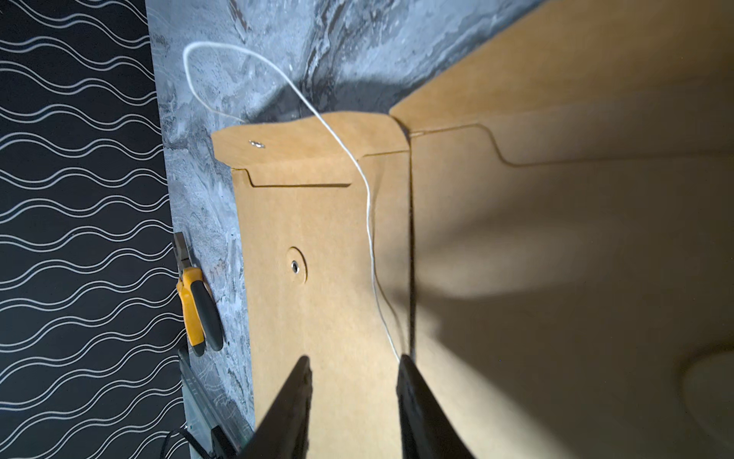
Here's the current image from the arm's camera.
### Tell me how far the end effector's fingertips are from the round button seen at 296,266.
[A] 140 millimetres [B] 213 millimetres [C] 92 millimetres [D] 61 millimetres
C

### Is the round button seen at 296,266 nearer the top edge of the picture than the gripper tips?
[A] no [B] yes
B

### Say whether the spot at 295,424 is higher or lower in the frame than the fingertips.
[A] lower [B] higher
A

